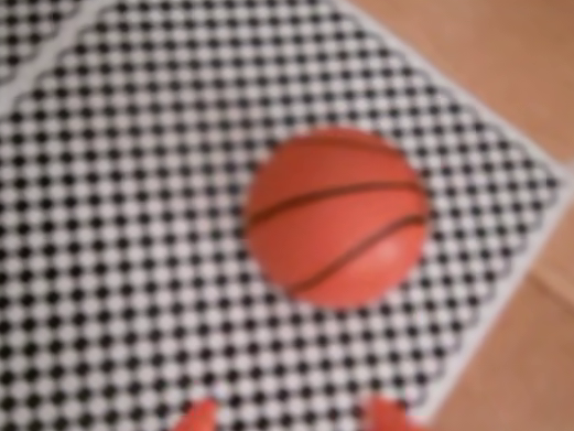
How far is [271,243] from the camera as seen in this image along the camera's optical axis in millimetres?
114

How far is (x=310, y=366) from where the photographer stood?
15.5 centimetres

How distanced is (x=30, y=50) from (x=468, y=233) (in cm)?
20.3

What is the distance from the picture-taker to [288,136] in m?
0.169

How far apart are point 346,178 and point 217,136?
0.248 ft

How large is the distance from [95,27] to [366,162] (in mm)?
134

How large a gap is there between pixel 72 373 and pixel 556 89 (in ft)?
0.817

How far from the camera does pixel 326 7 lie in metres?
0.180

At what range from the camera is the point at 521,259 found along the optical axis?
17.4cm

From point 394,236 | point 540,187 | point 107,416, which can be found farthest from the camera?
point 540,187

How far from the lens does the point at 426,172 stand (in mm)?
176

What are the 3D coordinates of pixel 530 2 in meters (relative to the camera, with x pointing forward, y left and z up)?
(0.199, -0.120, 0.105)

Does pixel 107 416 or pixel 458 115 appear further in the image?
pixel 458 115

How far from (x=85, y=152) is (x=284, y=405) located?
13.0 cm

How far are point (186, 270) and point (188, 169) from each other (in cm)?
4.2

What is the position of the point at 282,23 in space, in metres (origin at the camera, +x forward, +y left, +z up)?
(0.176, 0.002, 0.087)

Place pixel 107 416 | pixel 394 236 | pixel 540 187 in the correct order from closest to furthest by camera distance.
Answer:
pixel 394 236 < pixel 107 416 < pixel 540 187

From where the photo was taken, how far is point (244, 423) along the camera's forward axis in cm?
14.9

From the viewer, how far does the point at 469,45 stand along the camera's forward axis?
7.48 inches

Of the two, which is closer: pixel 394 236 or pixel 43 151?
pixel 394 236

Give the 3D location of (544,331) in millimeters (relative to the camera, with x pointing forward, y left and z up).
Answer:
(174, -113, -51)

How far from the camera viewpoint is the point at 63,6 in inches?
6.37
